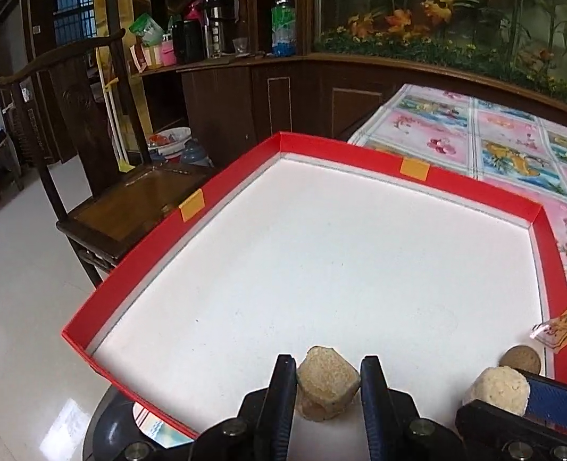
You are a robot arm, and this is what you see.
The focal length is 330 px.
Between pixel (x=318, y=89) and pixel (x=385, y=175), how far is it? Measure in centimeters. about 126.4 centimetres
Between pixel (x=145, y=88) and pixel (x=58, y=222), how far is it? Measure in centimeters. about 123.3 centimetres
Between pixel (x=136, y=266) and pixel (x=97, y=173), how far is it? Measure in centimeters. about 91.1 centimetres
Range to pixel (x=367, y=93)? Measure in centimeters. about 130.3 centimetres
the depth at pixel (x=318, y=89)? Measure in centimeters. about 140.0 centimetres
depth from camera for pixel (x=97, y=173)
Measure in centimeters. about 91.4 centimetres
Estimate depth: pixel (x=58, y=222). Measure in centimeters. about 84.7 centimetres
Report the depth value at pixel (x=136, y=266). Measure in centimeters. about 18.7 centimetres
